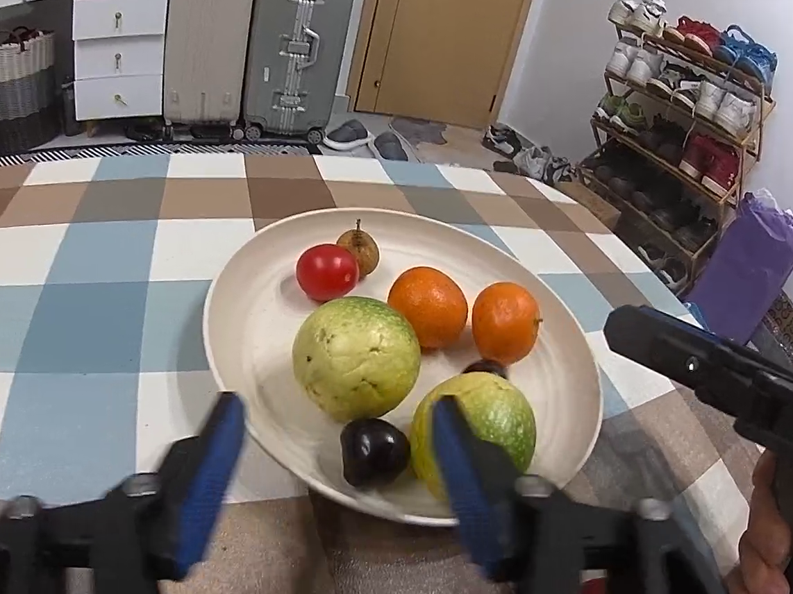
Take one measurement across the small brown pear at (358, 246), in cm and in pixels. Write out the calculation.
Real size ≈ 2.6 cm
Edges: (347, 231), (374, 268)
Apparent size = √((374 − 347)² + (268 − 231)²) = 46 px
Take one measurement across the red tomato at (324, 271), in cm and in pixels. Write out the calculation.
Real size ≈ 3.2 cm
Edges: (297, 281), (356, 261)
Apparent size = √((356 − 297)² + (281 − 261)²) = 62 px
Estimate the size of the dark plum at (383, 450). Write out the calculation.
Real size ≈ 2.4 cm
Edges: (342, 455), (410, 448)
Apparent size = √((410 − 342)² + (455 − 448)²) = 68 px
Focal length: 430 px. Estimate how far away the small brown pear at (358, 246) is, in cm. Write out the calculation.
Distance from the camera = focal length × real size ÷ apparent size = 430 × 2.6 ÷ 46 = 24.3 cm
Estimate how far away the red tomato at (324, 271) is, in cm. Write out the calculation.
Distance from the camera = focal length × real size ÷ apparent size = 430 × 3.2 ÷ 62 = 22.2 cm
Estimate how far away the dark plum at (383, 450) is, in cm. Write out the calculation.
Distance from the camera = focal length × real size ÷ apparent size = 430 × 2.4 ÷ 68 = 15.2 cm
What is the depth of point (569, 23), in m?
1.643
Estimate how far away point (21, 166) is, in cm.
30.0
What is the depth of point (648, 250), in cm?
126.5
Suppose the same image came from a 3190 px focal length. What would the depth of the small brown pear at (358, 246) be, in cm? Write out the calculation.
Distance from the camera = focal length × real size ÷ apparent size = 3190 × 2.6 ÷ 46 = 180.3 cm
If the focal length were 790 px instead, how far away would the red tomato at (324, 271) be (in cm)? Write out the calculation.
Distance from the camera = focal length × real size ÷ apparent size = 790 × 3.2 ÷ 62 = 40.8 cm
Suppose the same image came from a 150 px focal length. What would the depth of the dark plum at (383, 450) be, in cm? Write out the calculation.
Distance from the camera = focal length × real size ÷ apparent size = 150 × 2.4 ÷ 68 = 5.3 cm
